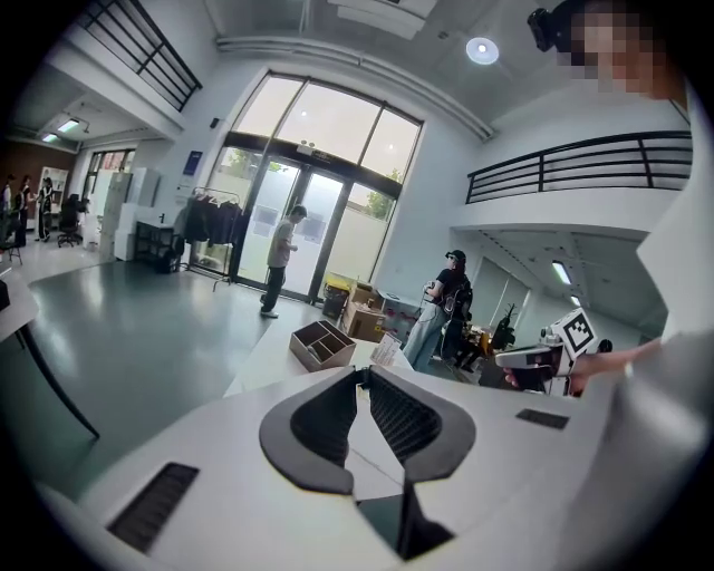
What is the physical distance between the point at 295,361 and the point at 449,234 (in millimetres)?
3544

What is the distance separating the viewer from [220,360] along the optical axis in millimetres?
1191

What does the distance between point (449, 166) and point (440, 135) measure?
29.75 inches

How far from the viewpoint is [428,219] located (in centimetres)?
297.3

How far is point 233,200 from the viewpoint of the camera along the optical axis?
2.17 metres

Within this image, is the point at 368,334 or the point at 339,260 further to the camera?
the point at 339,260

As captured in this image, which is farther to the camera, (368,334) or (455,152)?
(455,152)

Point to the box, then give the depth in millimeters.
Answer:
(322, 344), 623 millimeters

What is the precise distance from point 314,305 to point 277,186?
229.1cm

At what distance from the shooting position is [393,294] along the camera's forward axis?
2938 millimetres

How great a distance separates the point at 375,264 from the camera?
3.23 m

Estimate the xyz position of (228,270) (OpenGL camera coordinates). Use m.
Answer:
(-2.422, 0.267, -2.657)

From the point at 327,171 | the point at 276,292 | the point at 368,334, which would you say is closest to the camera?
the point at 276,292

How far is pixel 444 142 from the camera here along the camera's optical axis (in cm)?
269.3

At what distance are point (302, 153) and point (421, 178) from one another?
2.23 m

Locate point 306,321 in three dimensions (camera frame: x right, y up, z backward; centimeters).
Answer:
(-81.0, -56.5, -248.0)

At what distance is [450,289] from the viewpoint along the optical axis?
1.76 meters

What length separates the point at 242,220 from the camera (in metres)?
2.53
